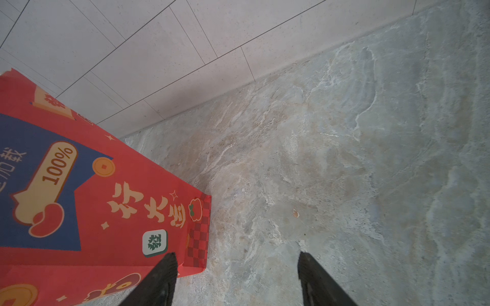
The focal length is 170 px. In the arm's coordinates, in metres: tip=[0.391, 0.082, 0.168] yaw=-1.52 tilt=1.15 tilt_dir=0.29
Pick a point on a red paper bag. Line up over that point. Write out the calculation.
Red paper bag: pixel (111, 185)
Going straight down, the gripper lands at: (293, 279)
Gap right in the picture ≈ -0.136 m
Gap up in the picture ≈ 0.074 m
Picture right, in the arm's axes = (cos(yaw), sin(yaw)) = (cos(-1.52), sin(-1.52)) = (0.051, -0.999)
Picture up, in the arm's axes = (-sin(yaw), cos(yaw)) = (0.999, 0.051)
Move = gap right × picture right + gap up × picture up = -0.136 × (0.051, -0.999) + 0.074 × (0.999, 0.051) = (0.067, 0.140) m
Target = tip + move = (0.391, 0.082) + (0.067, 0.140) = (0.458, 0.222) m
Length of the move = √(0.067² + 0.140²) = 0.155 m
Lined up to begin with (within 0.02 m)? 0.155 ≥ 0.02, so no
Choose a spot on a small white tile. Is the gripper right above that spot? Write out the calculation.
Small white tile: pixel (155, 243)
Going straight down, the gripper lands at: (293, 279)
Gap right in the picture ≈ -0.132 m
Gap up in the picture ≈ 0.034 m
Picture right, in the arm's axes = (cos(yaw), sin(yaw)) = (cos(-1.52), sin(-1.52)) = (0.051, -0.999)
Picture up, in the arm's axes = (-sin(yaw), cos(yaw)) = (0.999, 0.051)
Move = gap right × picture right + gap up × picture up = -0.132 × (0.051, -0.999) + 0.034 × (0.999, 0.051) = (0.027, 0.134) m
Target = tip + move = (0.391, 0.082) + (0.027, 0.134) = (0.418, 0.216) m
Length of the move = √(0.027² + 0.134²) = 0.137 m
Lined up (within 0.02 m)? 0.137 ≥ 0.02, so no
